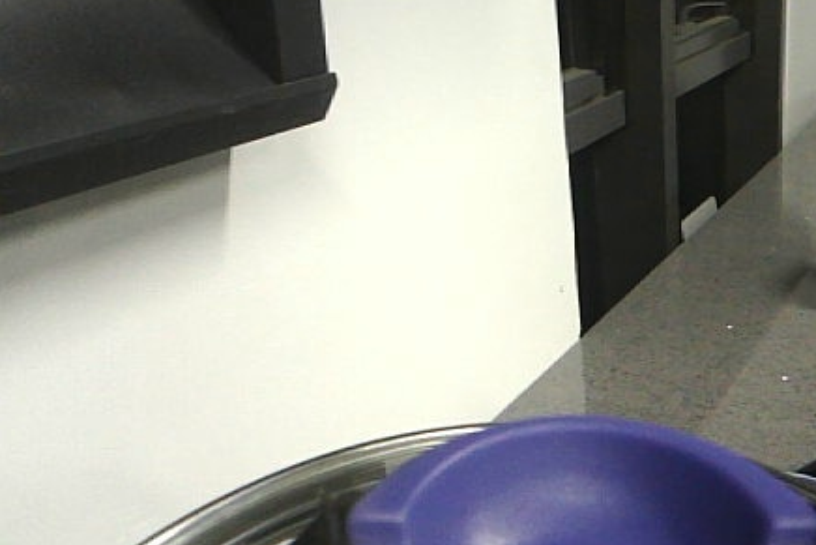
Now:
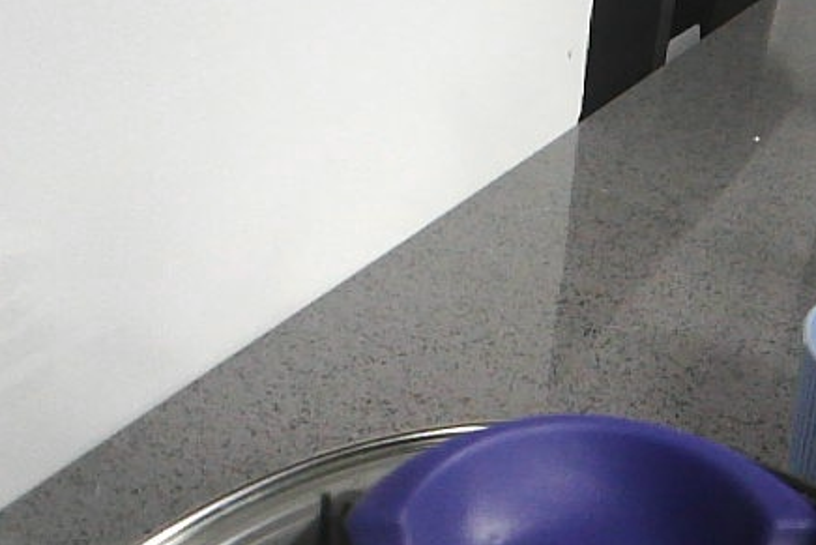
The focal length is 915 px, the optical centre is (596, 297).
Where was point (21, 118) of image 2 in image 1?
[161, 451]
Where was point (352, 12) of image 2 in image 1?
[376, 317]
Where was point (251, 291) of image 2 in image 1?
hidden
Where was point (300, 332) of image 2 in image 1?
out of view
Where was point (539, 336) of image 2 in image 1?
hidden
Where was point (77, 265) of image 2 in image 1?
hidden
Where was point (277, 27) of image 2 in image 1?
[323, 344]
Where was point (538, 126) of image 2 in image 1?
[542, 351]
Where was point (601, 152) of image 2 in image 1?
[598, 362]
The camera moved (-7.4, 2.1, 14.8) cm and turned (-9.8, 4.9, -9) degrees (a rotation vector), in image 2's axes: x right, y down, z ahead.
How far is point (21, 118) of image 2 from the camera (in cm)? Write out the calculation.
In image 1: (161, 451)
Lens distortion: small
Corrected for the turn = (161, 451) rotated by (9.8, -4.9, 9) degrees = (57, 218)
Shift in y = 218 - 118 = 100 px
Pixels from centre = 218 - 297 = -79 px
Depth = (focal length × move down - pixels from centre × move ahead) / shift = (915 × 2.1 - (-79) × 14.8) / 100 = (1921.5 - (-1169.2)) / 100 = 3090.7 / 100 = 30.9 cm
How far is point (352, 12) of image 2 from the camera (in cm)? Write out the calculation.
In image 1: (376, 317)
Lens distortion: small
Corrected for the turn = (376, 317) rotated by (9.8, -4.9, 9) degrees = (300, 116)
Shift in y = 116 - 12 = 104 px
Pixels from centre = 116 - 297 = -181 px
Depth = (focal length × move down - pixels from centre × move ahead) / shift = (915 × 2.1 - (-181) × 14.8) / 104 = (1921.5 - (-2678.8)) / 104 = 4600.3 / 104 = 44.2 cm
